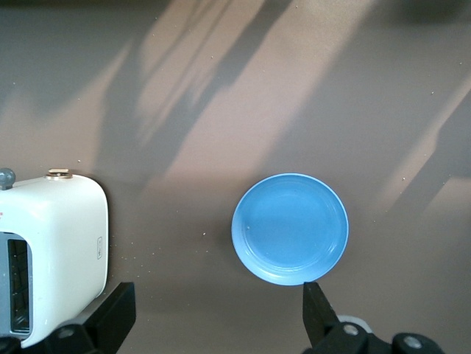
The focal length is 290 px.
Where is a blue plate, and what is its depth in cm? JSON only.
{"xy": [290, 221], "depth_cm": 50.5}
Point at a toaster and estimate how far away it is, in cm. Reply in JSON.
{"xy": [53, 214], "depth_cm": 37.1}
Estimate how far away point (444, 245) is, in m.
0.509
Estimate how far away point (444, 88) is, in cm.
47.2
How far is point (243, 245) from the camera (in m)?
0.508
